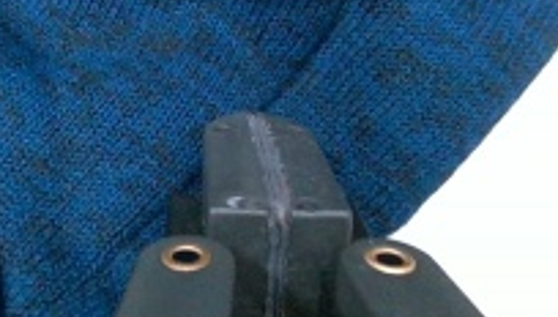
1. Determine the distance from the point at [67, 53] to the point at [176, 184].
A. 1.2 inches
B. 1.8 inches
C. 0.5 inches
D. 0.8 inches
A.
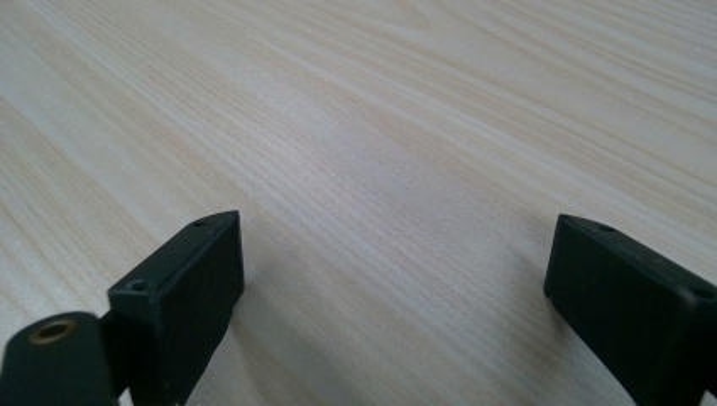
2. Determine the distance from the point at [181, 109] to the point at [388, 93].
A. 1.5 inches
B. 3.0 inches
B.
